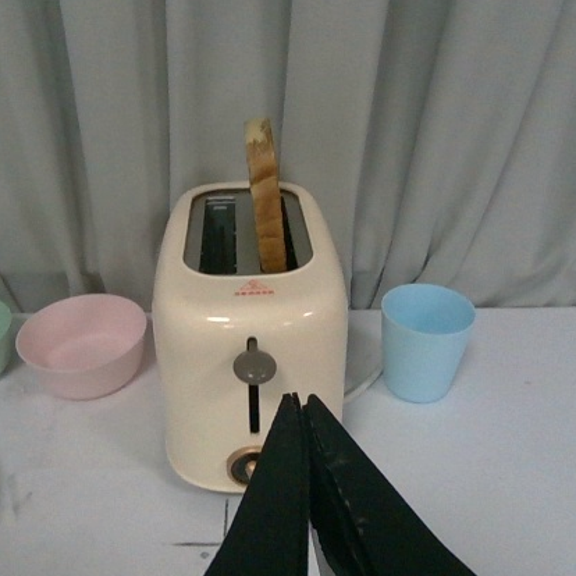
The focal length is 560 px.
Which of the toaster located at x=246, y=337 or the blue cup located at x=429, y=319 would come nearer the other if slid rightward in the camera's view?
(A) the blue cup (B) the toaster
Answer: (B)
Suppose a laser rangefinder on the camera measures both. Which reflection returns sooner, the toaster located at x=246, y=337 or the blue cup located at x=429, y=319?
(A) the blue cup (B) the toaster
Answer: (B)
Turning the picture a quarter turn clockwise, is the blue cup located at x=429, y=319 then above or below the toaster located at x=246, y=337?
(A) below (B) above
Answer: (A)
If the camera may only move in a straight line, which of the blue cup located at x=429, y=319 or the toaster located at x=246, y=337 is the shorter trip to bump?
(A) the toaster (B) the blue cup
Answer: (A)
